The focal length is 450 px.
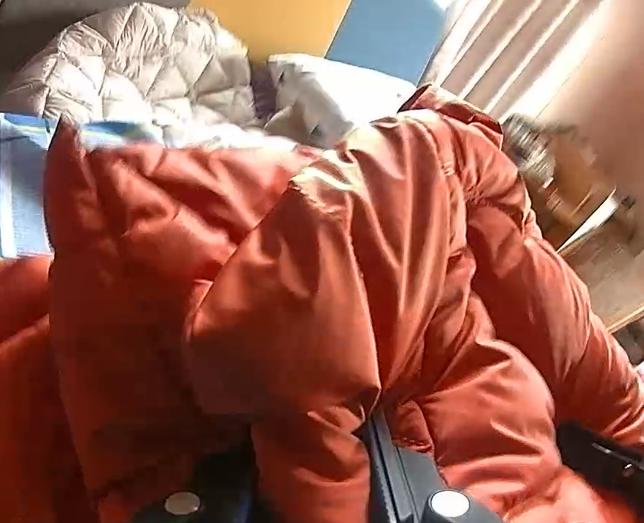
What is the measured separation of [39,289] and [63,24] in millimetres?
760

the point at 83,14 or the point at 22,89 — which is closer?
the point at 22,89

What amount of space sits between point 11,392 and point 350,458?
12.4 centimetres

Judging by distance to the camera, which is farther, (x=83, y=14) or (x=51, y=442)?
(x=83, y=14)

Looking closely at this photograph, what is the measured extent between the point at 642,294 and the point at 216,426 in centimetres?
150.0

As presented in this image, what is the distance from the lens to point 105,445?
3.63 inches

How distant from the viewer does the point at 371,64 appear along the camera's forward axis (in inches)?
43.98

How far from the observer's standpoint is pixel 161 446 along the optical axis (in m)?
0.09

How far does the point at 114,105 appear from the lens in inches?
22.19

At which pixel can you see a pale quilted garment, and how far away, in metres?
(142,62), 0.632 metres

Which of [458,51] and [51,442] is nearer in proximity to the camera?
[51,442]

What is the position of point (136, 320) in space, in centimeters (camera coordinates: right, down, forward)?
(-4.2, 1.3, 9.6)

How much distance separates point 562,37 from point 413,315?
5.813ft

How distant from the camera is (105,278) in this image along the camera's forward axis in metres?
0.10

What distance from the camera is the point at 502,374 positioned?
12.8cm

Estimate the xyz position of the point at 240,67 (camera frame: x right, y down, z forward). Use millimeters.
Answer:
(-149, -368, 789)

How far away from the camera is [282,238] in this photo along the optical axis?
0.10 meters

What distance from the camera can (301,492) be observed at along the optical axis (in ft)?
0.27
